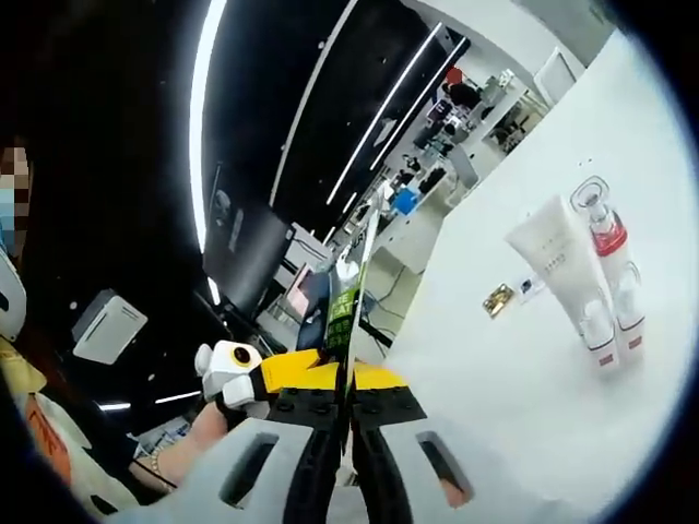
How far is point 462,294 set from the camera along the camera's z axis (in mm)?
518

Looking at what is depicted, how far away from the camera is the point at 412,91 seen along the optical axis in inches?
164.00

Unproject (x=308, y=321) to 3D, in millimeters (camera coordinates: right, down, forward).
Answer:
(-30, 46, 176)

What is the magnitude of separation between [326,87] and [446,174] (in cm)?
215.3

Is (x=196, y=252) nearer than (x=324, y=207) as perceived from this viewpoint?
Yes

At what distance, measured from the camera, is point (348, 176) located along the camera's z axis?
17.246 ft

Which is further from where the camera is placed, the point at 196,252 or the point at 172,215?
the point at 196,252

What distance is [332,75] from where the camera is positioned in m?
2.535

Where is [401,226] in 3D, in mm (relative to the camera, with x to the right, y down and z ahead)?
(703, -462, 2875)

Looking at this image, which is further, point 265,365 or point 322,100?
point 322,100

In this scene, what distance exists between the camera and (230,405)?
14.7 centimetres

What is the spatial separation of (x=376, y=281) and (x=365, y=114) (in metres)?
3.269

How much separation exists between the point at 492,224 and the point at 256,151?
113.70 inches

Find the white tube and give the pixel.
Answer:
[555, 268]

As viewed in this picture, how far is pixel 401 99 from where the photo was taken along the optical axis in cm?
422.2

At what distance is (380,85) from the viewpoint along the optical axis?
11.259 feet

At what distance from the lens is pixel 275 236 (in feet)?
2.095

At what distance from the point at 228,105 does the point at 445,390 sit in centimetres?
271.6
